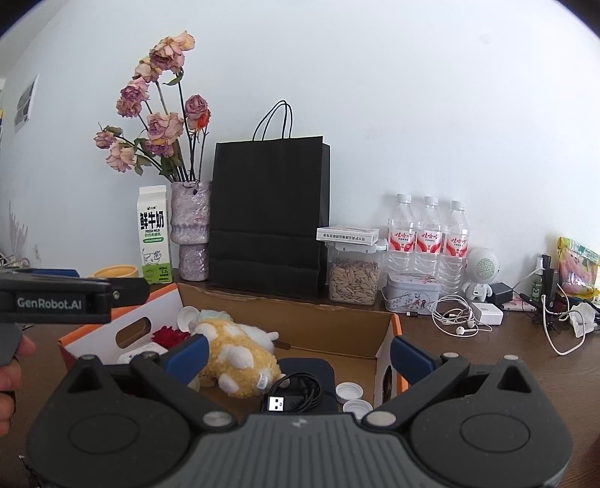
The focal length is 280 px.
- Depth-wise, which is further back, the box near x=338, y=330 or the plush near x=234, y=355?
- That would be the box.
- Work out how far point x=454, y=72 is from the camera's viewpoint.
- 46.6 cm, roughly.
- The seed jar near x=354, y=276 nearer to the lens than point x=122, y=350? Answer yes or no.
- no
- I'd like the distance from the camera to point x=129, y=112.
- That's 49.8 cm.
